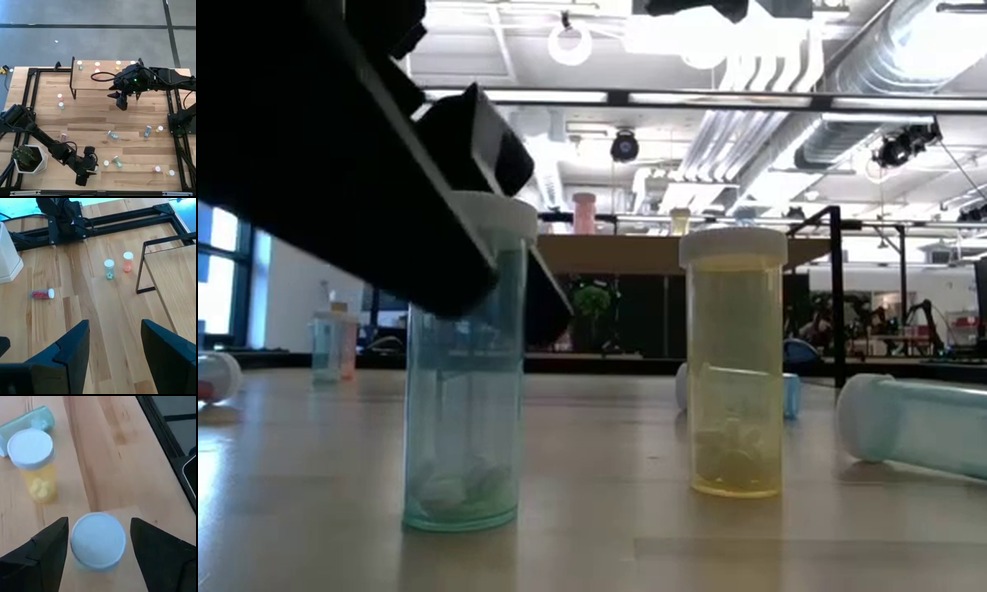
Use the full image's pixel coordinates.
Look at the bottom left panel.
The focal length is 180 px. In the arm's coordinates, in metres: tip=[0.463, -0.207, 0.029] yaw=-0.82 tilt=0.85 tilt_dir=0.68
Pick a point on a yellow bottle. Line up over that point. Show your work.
Yellow bottle: pixel (36, 463)
Spot straight below the gripper: (103, 526)
Offset right in the picture ≈ -0.041 m
Offset up in the picture ≈ 0.027 m
Picture right, in the arm's axes = (cos(yaw), sin(yaw)) = (cos(-0.82), sin(-0.82)) = (0.682, -0.731)
Picture up, in the arm's axes = (-sin(yaw), cos(yaw)) = (0.731, 0.682)
Move = offset right × picture right + offset up × picture up = -0.041 × (0.682, -0.731) + 0.027 × (0.731, 0.682) = (-0.008, 0.048) m
New position = tip + move = (0.463, -0.207) + (-0.008, 0.048) = (0.455, -0.159) m
Length of the move = √((-0.008)² + 0.048²) = 0.049 m
Lined up already (within 0.02 m)? 0.049 ≥ 0.02, so no
